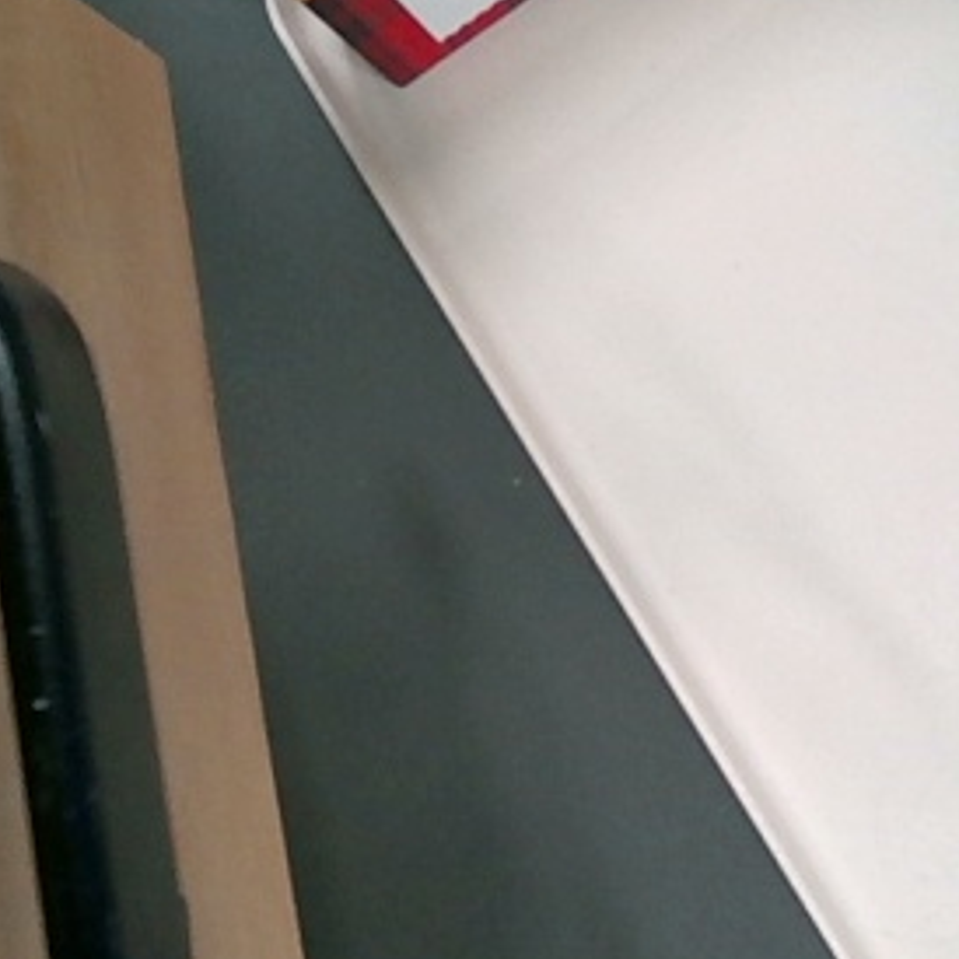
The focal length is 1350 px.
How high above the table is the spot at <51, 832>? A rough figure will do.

11 in.

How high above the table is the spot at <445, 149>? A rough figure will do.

0 in.

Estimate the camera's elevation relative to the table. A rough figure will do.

15 in.

